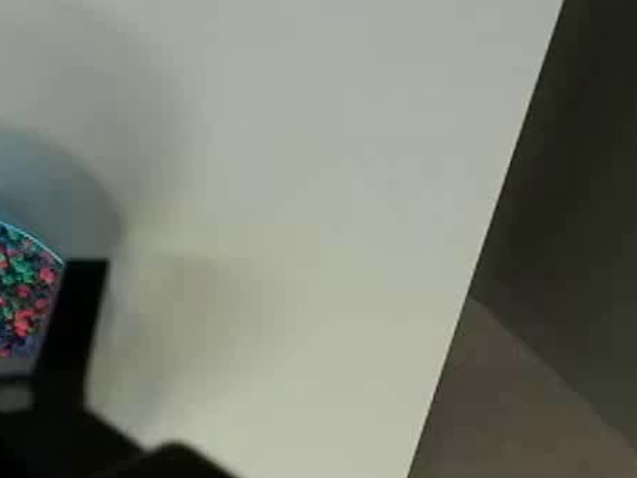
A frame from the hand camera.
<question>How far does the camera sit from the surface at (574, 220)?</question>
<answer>Approx. 92 cm.</answer>
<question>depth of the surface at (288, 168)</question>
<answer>Approx. 59 cm.</answer>
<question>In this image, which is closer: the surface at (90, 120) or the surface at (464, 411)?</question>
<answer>The surface at (90, 120).</answer>
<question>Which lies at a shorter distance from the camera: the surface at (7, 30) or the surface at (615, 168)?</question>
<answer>The surface at (7, 30).</answer>
